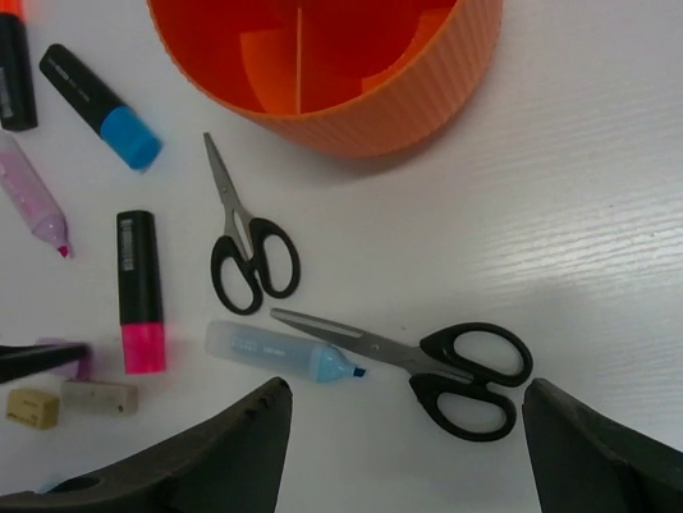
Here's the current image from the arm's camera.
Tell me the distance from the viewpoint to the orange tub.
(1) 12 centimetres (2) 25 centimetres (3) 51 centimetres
(2) 25 centimetres
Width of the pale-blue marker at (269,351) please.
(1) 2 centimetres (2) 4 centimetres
(1) 2 centimetres
